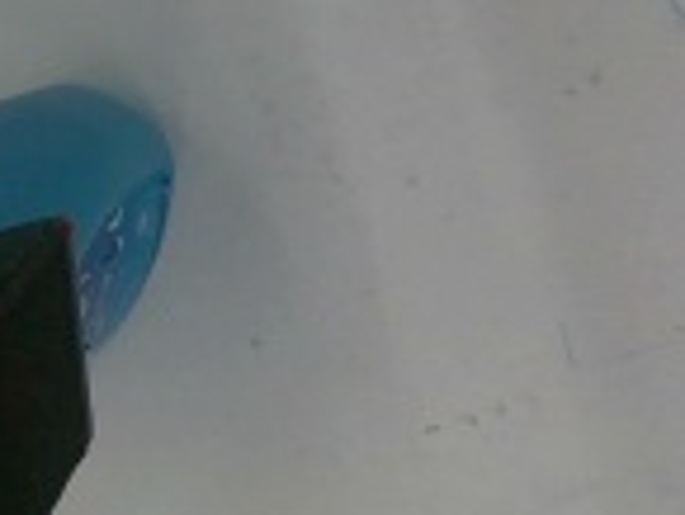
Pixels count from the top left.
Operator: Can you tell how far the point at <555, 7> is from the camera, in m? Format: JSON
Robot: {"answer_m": 0.269}
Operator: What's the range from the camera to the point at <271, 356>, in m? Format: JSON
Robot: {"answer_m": 0.300}
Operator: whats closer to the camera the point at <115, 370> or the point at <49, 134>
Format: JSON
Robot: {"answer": "point at <49, 134>"}
